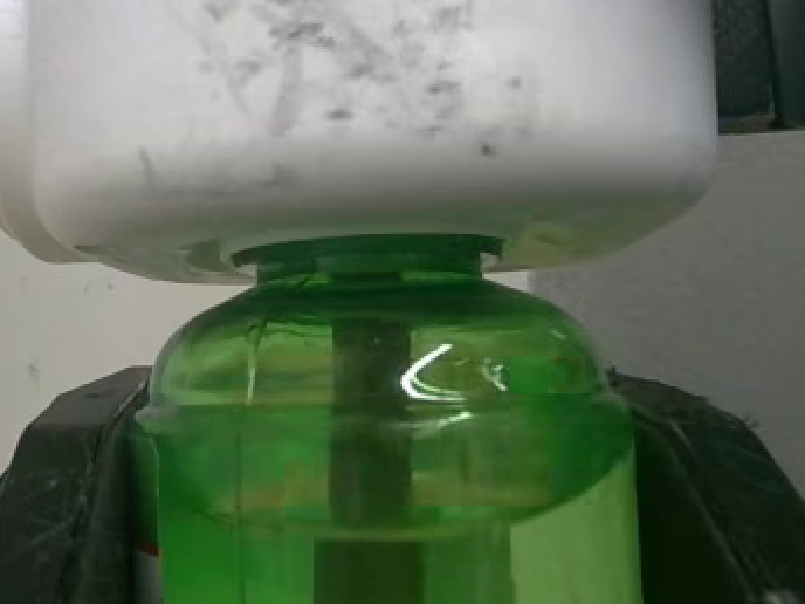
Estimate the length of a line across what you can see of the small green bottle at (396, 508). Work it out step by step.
True span ~ 3.8 cm
Opposite edges: (142, 515), (633, 503)
Apparent span = sqrt((633 - 142)**2 + (515 - 503)**2) = 491 px
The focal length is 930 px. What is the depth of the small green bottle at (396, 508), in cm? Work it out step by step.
Depth = focal length * true span / apparent span = 930 * 3.8 / 491 = 7.2 cm
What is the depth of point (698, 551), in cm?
6.7
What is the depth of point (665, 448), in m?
0.073
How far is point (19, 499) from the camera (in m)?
0.070
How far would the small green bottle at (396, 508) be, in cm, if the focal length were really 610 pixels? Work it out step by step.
Depth = focal length * true span / apparent span = 610 * 3.8 / 491 = 4.7 cm
